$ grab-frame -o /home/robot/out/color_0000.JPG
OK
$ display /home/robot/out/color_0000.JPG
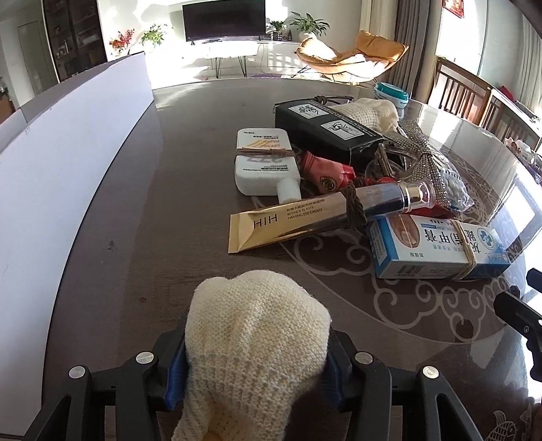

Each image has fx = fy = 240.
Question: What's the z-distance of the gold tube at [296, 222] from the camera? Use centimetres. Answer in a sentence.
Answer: The gold tube at [296, 222] sits 14.8 cm from the camera.

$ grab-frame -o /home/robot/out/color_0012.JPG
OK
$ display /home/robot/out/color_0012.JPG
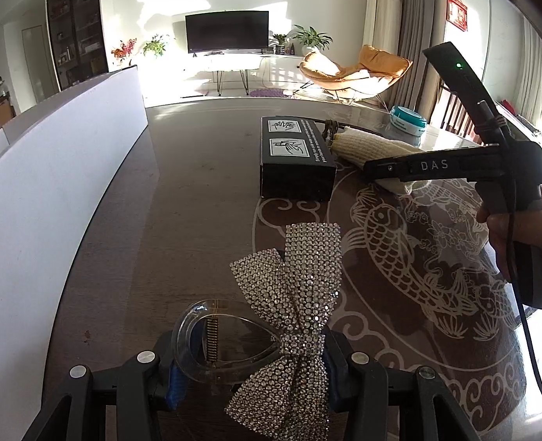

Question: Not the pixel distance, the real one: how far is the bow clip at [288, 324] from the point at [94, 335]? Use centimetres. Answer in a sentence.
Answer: The distance of the bow clip at [288, 324] from the point at [94, 335] is about 11.6 cm.

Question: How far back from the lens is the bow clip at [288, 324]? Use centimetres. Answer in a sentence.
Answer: The distance from the camera to the bow clip at [288, 324] is 8.6 cm.

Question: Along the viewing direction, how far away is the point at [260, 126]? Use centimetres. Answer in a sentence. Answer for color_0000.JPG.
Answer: Seen from the camera, the point at [260, 126] lies at a depth of 27.0 cm.

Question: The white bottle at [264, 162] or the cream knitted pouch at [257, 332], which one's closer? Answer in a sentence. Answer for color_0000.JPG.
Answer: Between the cream knitted pouch at [257, 332] and the white bottle at [264, 162], the one more in the foreground is the cream knitted pouch.

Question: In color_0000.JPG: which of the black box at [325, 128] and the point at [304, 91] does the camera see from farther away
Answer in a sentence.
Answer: From the camera's viewpoint, the farther of the black box at [325, 128] and the point at [304, 91] is the point at [304, 91].

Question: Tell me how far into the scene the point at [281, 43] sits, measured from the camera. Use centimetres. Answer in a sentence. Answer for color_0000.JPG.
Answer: The camera sees the point at [281, 43] at a depth of 205.2 cm.

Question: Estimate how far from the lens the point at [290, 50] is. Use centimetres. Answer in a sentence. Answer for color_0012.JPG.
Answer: The point at [290, 50] appears at a camera distance of 224.1 cm.

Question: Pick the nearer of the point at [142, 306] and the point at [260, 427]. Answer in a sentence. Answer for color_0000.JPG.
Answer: Weighing the point at [142, 306] against the point at [260, 427] for camera distance, the nearer is the point at [260, 427].

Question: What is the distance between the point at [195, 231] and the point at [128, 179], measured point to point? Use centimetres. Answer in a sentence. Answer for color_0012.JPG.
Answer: Going straight from the point at [195, 231] to the point at [128, 179] covers 11.3 cm.

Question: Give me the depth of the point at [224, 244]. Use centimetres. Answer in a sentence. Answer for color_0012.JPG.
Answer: From the lens, the point at [224, 244] is about 16.0 cm away.

